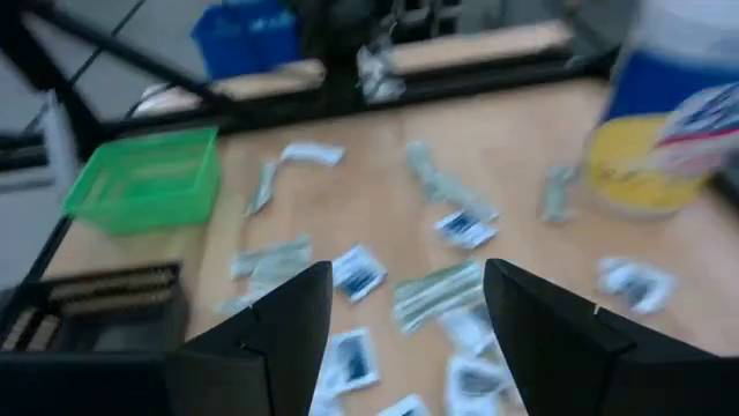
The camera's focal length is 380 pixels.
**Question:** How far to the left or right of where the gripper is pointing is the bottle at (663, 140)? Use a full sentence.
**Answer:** The left/right gap between the gripper fingers and the bottle at (663, 140) measures 232 mm right.

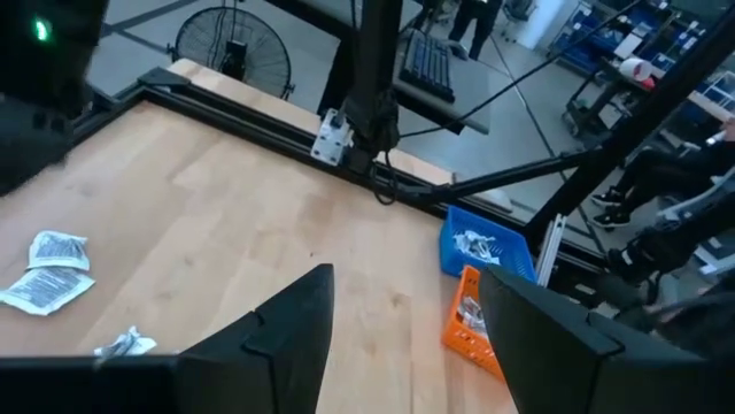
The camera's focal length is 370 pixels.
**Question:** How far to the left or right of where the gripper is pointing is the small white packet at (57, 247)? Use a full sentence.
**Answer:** The left/right gap between the gripper fingers and the small white packet at (57, 247) measures 319 mm left.

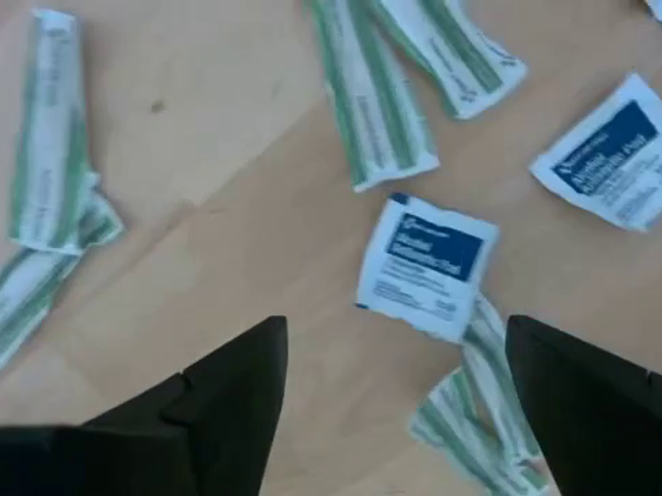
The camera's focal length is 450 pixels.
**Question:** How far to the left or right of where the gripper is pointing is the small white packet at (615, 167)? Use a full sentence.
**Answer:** The left/right gap between the gripper fingers and the small white packet at (615, 167) measures 90 mm right.

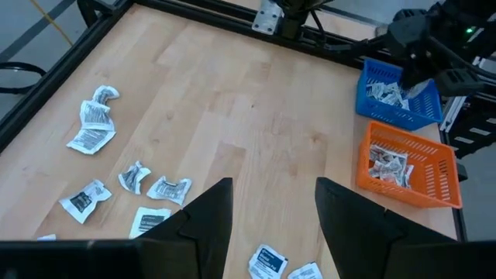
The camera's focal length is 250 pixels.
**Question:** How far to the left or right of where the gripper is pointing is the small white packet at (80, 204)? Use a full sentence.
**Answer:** The left/right gap between the gripper fingers and the small white packet at (80, 204) measures 246 mm left.

